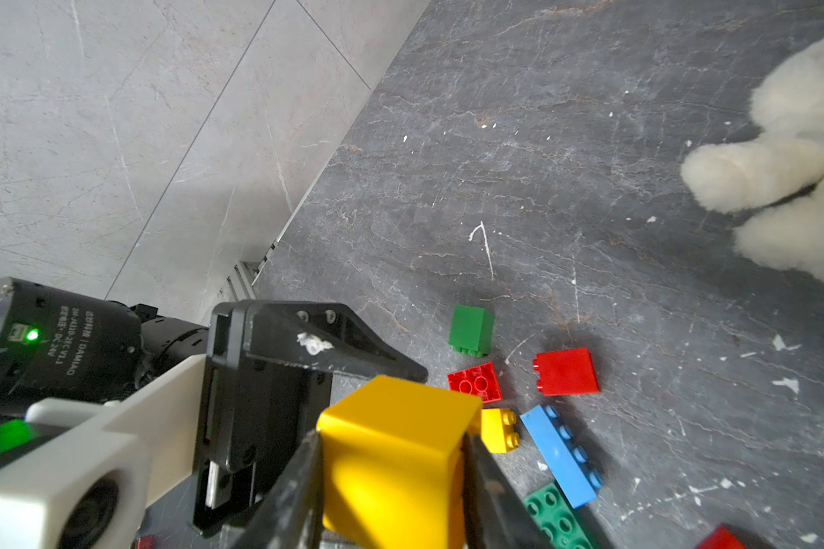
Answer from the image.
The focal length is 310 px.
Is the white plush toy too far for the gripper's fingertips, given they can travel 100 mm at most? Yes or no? yes
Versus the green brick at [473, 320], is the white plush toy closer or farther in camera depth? closer
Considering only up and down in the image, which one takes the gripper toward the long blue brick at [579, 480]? down
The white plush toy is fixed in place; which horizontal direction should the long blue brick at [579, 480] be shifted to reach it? right
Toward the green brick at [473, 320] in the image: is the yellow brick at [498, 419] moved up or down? up
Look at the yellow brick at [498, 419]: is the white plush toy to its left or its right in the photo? right
